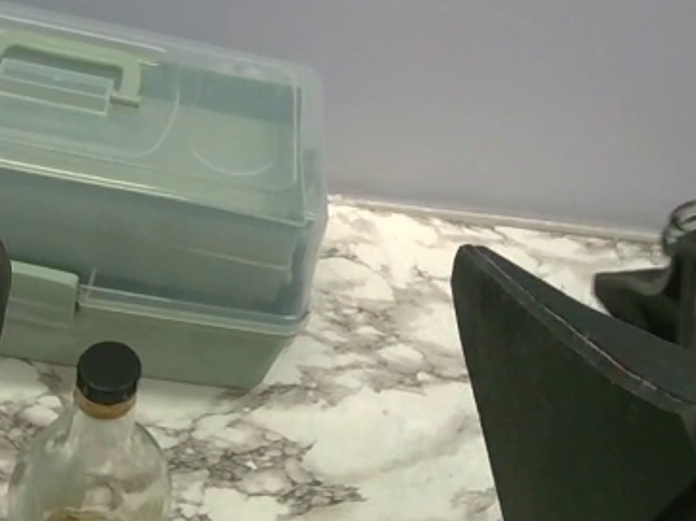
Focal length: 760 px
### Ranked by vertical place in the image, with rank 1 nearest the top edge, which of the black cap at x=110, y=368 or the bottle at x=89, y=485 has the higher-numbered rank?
the bottle

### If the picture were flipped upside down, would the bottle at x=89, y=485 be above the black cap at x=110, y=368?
yes

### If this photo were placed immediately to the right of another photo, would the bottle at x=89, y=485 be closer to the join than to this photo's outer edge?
yes

